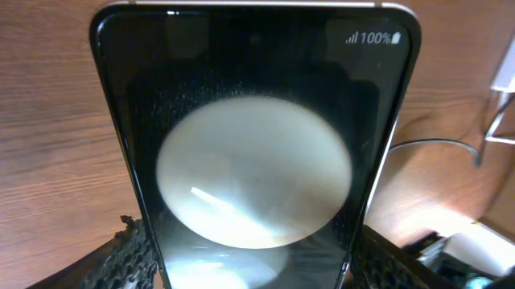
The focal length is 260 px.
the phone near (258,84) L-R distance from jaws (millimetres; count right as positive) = +1
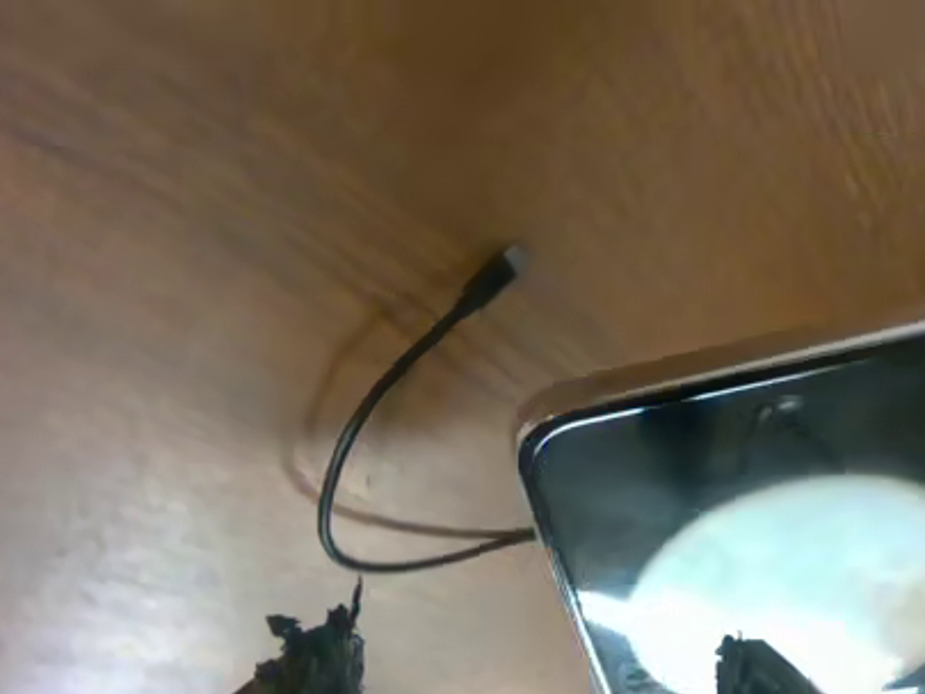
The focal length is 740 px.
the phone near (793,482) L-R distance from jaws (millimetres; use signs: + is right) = +33
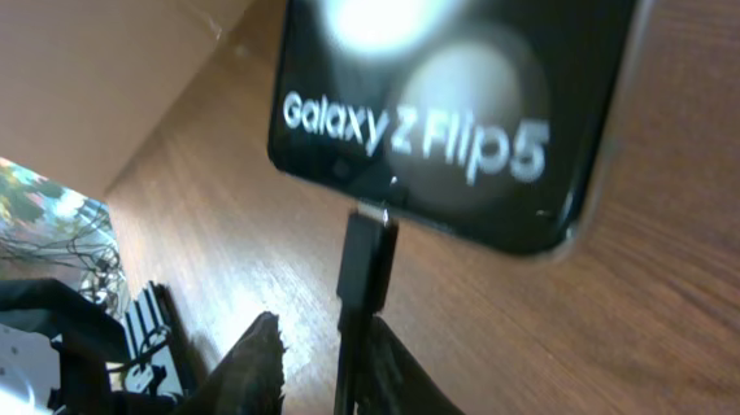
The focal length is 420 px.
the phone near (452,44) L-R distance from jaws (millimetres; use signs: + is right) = +21
